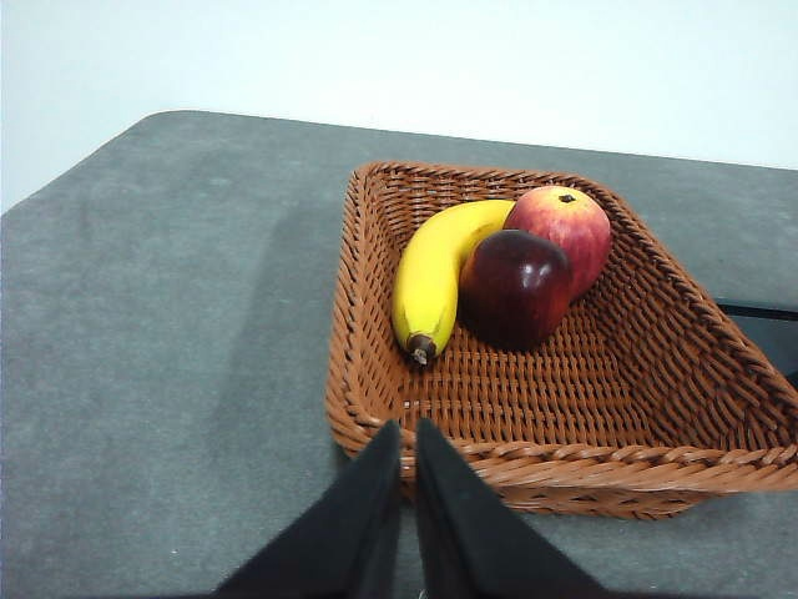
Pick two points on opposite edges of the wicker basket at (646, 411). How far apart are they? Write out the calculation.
Real size ≈ 19.2 cm
Opposite edges: (332, 328), (763, 356)
Size in the image = sqrt((763 - 332)^2 + (356 - 328)^2) = 432 px
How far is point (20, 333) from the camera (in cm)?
31.8
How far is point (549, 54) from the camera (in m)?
0.668
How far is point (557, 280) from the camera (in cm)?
30.5
